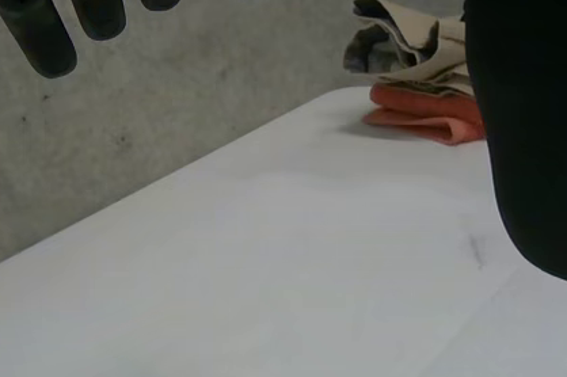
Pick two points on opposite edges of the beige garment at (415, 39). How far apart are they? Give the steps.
True span ~ 8.7 cm
Endpoints: (404, 87), (422, 13)
Span in the image = sqrt((422 - 404)**2 + (87 - 13)**2) = 76 px
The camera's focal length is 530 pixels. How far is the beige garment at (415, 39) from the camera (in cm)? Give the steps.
Depth = focal length * true span / span in the image = 530 * 8.7 / 76 = 60.7 cm
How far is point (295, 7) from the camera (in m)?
0.923
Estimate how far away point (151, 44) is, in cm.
76.1
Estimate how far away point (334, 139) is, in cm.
73.0
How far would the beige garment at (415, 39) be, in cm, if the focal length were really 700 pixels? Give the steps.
Depth = focal length * true span / span in the image = 700 * 8.7 / 76 = 80.1 cm
